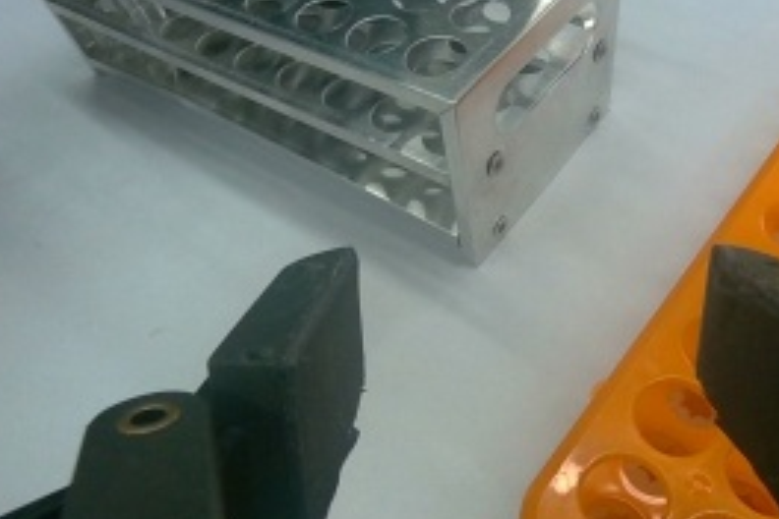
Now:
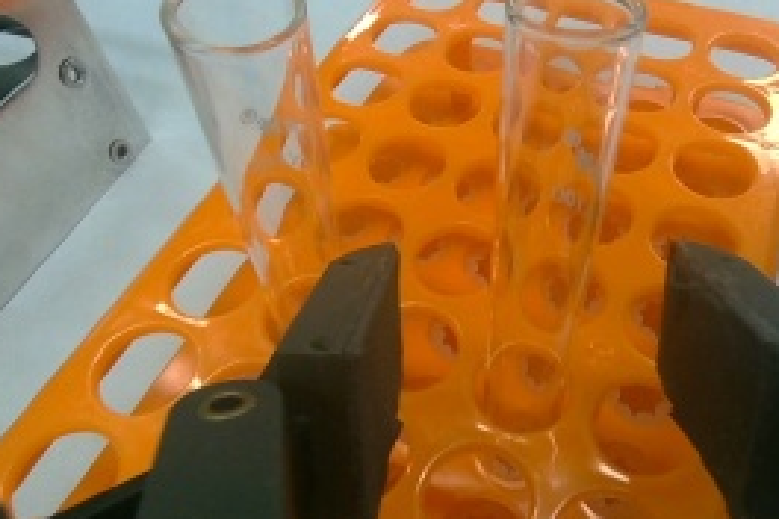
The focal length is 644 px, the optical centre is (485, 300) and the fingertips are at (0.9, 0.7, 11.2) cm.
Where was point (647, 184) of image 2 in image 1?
out of view
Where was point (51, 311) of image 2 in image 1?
[551, 233]
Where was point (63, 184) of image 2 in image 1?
[566, 136]
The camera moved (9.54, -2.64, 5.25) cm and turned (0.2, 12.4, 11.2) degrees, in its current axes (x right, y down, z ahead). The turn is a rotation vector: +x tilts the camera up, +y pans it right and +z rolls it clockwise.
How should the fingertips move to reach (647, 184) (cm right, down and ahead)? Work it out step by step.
In image 1: out of view, so can't triangulate
Depth ≈ 14.5 cm
Right of the camera = (x - centre x) · depth / focal length = (647 - 485) · 14.5 / 644 = 3.6 cm
Down from the camera = (y - centre y) · depth / focal length = (184 - 300) · 14.5 / 644 = -2.6 cm
From the fingertips = (right, down, depth) - fingertips = (3.6, -2.6, 14.5) - (0.9, 0.7, 11.2) = (2.7, -3.3, 3.3) cm
Would closing now pinch that exact spot? no
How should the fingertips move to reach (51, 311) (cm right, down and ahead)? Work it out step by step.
In image 1: (551, 233)
Lens distortion: small
Corrected for the turn = (551, 233) rotated by (-0.2, -12.4, -11.2) degrees = (398, 237)
Disparity in x = 398 - 51 = 347 px
Pixels from centre = 398 - 485 = -87 px
Depth = (focal length · move right - pixels from centre · move ahead) / disparity = (644 · 9.54 - (-87) · 5.25) / 347 = (6143.76 - (-456.75)) / 347 = 6600.51 / 347 = 19.0 cm
Right of the camera ≈ -13.0 cm
Down from the camera ≈ 0.3 cm
From the fingertips = (right, down, depth) - fingertips = (-13.0, 0.3, 19.0) - (0.9, 0.7, 11.2) = (-13.9, -0.4, 7.8) cm
Would closing now pinch that exact spot? no
